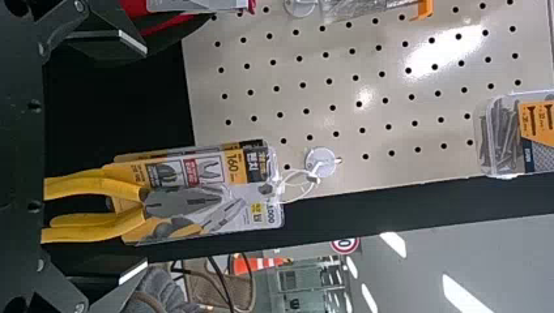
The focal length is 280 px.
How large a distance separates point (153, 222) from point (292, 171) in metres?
0.148

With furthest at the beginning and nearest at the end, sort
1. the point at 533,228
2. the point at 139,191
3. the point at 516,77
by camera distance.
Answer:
1. the point at 533,228
2. the point at 516,77
3. the point at 139,191

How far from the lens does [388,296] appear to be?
2172 mm

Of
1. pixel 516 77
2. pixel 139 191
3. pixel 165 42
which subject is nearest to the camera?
pixel 139 191

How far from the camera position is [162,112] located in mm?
320

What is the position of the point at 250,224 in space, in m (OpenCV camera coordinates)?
(-0.026, 0.058, 0.236)

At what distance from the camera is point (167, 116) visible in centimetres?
32.0

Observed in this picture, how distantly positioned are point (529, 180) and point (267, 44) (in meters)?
0.348

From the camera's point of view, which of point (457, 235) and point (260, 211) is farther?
point (457, 235)

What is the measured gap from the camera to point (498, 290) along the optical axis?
6.973 feet

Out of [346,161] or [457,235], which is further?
[457,235]

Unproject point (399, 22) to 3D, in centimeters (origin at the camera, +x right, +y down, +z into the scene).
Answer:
(12.8, -14.4, 30.6)

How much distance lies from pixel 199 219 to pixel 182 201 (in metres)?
0.022

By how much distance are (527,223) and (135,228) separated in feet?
8.943

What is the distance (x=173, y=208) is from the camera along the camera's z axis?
227 mm

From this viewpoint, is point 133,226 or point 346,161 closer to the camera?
point 133,226

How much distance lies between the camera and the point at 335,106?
12.28 inches

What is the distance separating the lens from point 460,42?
1.001ft

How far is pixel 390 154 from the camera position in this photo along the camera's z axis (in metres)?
0.313

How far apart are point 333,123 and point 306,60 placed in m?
0.075

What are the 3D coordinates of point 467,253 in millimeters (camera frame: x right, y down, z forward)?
(1396, 743, 2115)

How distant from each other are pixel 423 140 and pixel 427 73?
0.073m

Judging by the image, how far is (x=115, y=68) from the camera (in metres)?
0.318
